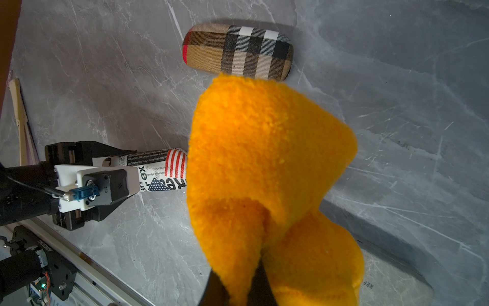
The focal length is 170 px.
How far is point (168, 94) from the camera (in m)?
0.295
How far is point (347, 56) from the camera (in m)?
0.223
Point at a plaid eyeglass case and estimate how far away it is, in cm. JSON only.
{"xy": [252, 52], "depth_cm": 21.7}
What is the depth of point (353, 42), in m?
0.220
